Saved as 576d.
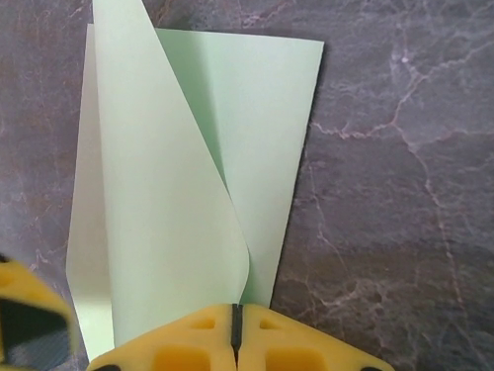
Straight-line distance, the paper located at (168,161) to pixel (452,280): 6.9 centimetres.
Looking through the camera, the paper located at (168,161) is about 10.0 centimetres away.
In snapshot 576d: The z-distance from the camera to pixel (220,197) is 9.4 centimetres.
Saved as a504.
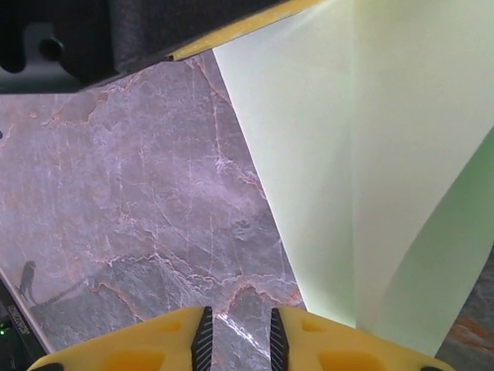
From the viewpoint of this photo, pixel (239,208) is 12.9 centimetres away.
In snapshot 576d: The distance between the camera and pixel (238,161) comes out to 9.2 centimetres.
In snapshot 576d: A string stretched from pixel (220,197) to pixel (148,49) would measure 4.4 centimetres.
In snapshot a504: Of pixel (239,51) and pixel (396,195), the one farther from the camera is pixel (239,51).
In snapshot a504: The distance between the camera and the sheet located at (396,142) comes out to 8.9 centimetres.
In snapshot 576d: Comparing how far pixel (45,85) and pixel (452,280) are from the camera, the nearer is pixel (452,280).
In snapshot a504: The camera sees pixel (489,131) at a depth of 7.6 centimetres.
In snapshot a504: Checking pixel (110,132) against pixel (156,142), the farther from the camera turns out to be pixel (110,132).
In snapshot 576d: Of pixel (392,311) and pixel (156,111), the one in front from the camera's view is pixel (392,311).
